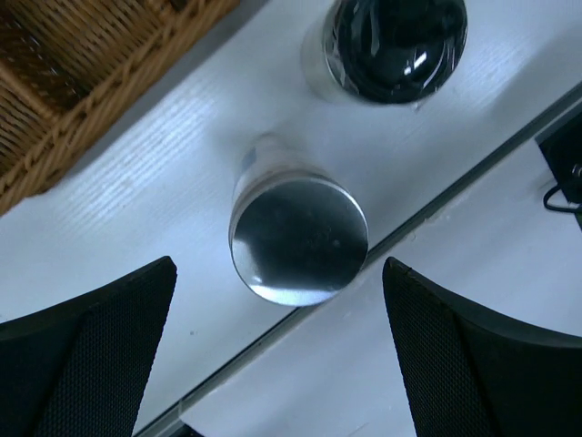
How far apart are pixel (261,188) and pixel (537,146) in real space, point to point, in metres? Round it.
0.28 m or so.

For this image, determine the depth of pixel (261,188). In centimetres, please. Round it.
14 cm, roughly.

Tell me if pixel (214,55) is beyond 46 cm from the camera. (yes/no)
No

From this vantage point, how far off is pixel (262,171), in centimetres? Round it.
It's roughly 16 cm from the lens.

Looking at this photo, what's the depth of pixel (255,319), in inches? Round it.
Pixel (255,319) sits about 13 in away.

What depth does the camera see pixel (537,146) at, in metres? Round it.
0.30 m or so.

